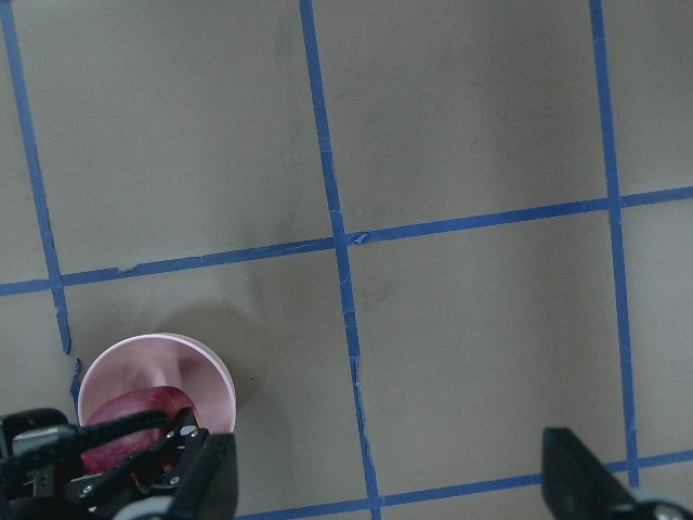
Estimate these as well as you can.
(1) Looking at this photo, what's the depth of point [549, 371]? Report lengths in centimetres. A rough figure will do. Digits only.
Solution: 45
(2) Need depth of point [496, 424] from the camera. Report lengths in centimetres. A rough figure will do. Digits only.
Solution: 45
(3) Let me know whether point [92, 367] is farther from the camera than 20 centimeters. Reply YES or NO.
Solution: YES
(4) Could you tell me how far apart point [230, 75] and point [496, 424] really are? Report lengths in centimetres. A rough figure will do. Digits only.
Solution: 38
